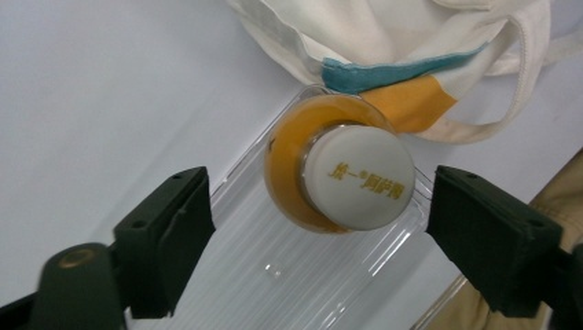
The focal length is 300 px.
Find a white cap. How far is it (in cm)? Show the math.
Location: (358, 178)
Opposite edges: (303, 178), (414, 178)
Apparent span = 414 - 303 = 111 px
Real span ≈ 3.2 cm
Depth = focal length · real span / apparent span = 300 · 3.2 / 111 = 8.6 cm
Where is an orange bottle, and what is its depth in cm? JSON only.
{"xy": [312, 161], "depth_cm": 8.5}
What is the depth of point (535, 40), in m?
0.154
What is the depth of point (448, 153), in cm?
25.7
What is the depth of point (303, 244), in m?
0.256
